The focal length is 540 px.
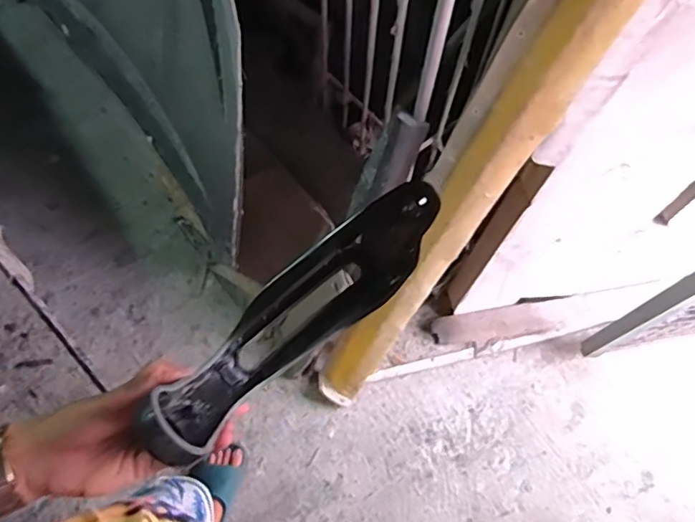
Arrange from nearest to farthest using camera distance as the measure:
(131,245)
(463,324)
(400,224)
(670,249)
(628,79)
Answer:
(400,224), (628,79), (670,249), (463,324), (131,245)

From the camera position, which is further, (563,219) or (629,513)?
(629,513)

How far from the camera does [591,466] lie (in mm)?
1381

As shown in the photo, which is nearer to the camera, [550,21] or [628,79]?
[550,21]

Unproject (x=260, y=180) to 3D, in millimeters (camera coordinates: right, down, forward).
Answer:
(-225, -208, 1383)

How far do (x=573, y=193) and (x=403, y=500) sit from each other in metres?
0.859

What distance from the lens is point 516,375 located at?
1.484 meters

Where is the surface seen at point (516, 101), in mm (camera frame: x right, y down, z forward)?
(247, -233, 783)

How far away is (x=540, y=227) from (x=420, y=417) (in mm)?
613

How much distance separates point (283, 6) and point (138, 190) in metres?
0.869

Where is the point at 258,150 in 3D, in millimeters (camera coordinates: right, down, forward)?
(-225, -279, 1348)

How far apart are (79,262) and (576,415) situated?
59.37 inches

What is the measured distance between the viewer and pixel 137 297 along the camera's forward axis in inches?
62.64

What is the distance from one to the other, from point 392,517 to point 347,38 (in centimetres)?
112.8

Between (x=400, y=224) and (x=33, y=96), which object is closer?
(x=400, y=224)

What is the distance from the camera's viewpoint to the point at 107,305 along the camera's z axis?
1577 millimetres

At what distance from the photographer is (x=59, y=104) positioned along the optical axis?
1.893 meters

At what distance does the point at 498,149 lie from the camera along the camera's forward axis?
83.6cm

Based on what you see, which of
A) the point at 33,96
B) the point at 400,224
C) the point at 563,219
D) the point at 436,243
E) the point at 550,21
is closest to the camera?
the point at 400,224

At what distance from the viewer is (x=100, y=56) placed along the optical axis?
178.0cm

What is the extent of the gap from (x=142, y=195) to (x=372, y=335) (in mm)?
968

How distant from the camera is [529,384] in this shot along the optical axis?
1.472 metres

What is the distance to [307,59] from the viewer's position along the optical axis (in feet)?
3.985
